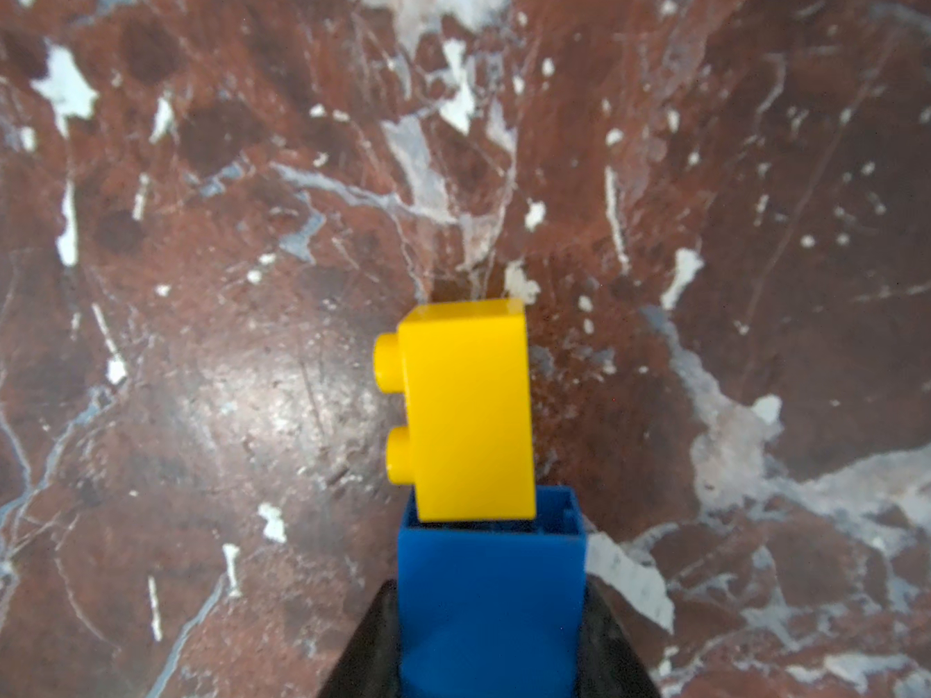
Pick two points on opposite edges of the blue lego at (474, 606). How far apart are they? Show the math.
Actual size ≈ 3.2 cm
Edges: (398, 606), (582, 606)
Size in pixels = 582 - 398 = 184 px
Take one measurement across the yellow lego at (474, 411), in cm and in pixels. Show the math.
Actual size ≈ 1.9 cm
Edges: (406, 415), (529, 408)
Size in pixels = √((529 - 406)² + (415 - 408)²) = 123 px
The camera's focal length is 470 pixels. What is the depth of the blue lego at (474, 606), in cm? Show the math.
Distance from the camera = focal length · actual size / size in pixels = 470 · 3.2 / 184 = 8.2 cm
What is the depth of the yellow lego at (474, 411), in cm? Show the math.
Distance from the camera = focal length · actual size / size in pixels = 470 · 1.9 / 123 = 7.3 cm
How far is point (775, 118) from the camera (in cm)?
7.6
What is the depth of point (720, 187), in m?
0.08
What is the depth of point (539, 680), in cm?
8.3
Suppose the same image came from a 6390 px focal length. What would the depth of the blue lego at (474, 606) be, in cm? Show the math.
Distance from the camera = focal length · actual size / size in pixels = 6390 · 3.2 / 184 = 111.1 cm
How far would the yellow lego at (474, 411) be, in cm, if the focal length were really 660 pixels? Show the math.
Distance from the camera = focal length · actual size / size in pixels = 660 · 1.9 / 123 = 10.2 cm
